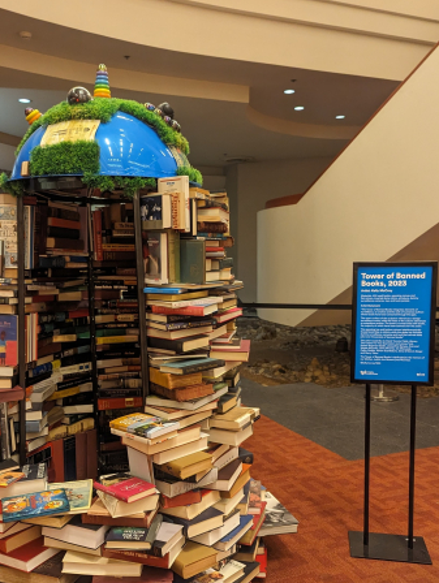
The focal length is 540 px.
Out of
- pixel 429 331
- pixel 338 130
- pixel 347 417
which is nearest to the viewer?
pixel 429 331

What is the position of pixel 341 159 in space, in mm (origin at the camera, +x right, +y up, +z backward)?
(1299, 1401, -5841)

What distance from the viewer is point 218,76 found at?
7676 millimetres

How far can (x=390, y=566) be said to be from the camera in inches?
97.7

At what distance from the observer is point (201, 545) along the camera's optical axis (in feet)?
7.15

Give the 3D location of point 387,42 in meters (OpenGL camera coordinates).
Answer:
(2.37, 3.52, -7.86)

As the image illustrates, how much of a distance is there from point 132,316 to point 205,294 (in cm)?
68

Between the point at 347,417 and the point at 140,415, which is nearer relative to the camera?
the point at 140,415

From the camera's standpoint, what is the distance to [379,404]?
205 inches

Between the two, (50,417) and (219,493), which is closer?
(219,493)

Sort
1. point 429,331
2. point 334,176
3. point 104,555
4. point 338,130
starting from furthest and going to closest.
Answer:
point 338,130 > point 334,176 > point 429,331 > point 104,555

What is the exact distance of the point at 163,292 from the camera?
2204 mm

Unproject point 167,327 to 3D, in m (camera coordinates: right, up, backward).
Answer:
(-0.21, -0.15, -2.21)

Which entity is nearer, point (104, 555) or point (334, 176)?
point (104, 555)

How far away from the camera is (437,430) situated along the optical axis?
14.7 feet

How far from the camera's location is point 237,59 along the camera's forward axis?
693 centimetres

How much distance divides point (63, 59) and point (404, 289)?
580cm

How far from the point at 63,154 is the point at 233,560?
1839 mm

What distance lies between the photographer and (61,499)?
2.01 meters

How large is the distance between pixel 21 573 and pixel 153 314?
1.13 meters

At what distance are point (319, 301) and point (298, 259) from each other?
659mm

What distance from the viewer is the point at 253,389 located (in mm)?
5931

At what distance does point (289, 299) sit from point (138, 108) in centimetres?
516
